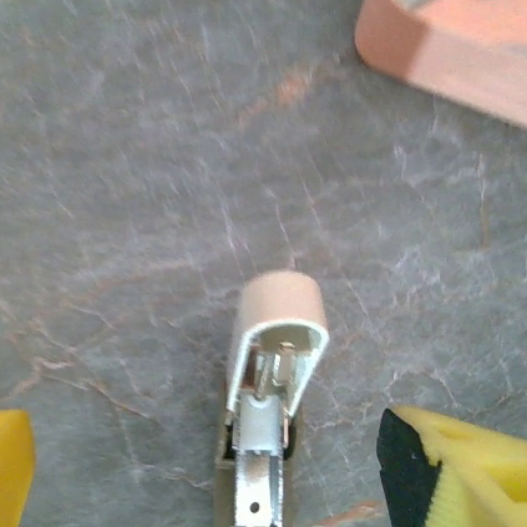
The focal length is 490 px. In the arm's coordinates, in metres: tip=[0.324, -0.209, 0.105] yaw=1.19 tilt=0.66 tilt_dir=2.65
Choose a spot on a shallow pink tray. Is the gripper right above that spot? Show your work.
Shallow pink tray: at (459, 47)
Spot straight below the gripper: (184, 397)
Error right in the image ≈ 0.097 m
Error up in the image ≈ 0.119 m
Image right, in the arm's axes = (cos(yaw), sin(yaw)) = (cos(1.19), sin(1.19)) = (0.372, 0.928)
Image up, in the arm's axes = (-sin(yaw), cos(yaw)) = (-0.928, 0.372)
Move = error right × image right + error up × image up = 0.097 × (0.372, 0.928) + 0.119 × (-0.928, 0.372) = (-0.074, 0.134) m
Goal = tip + move = (0.324, -0.209) + (-0.074, 0.134) = (0.250, -0.075) m
Distance to move = √((-0.074)² + 0.134²) = 0.153 m
Lined up (within 0.02 m)? 0.153 ≥ 0.02, so no
